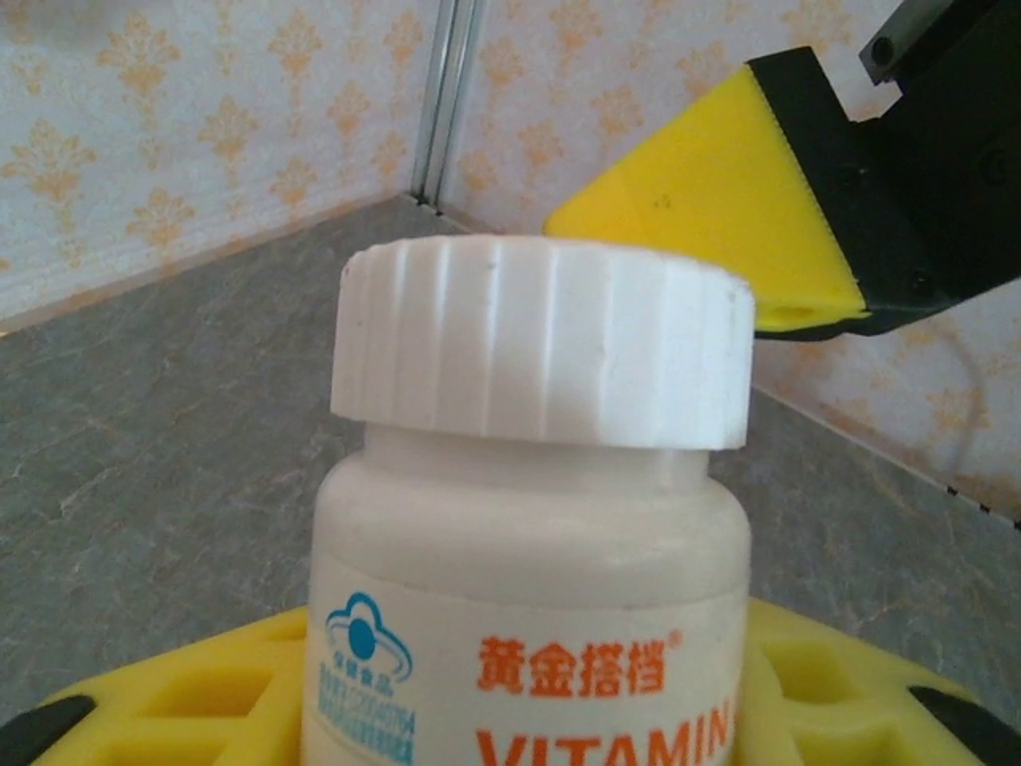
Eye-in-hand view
If the robot picked up the ribbed white cap at (533, 339), which way would it have to carry it in the image to reach the small white plastic vitamin bottle, down or up? Down
With an aperture of 40 mm, is the gripper wide enough for the ribbed white cap at (533, 339)? Answer yes or no. Yes
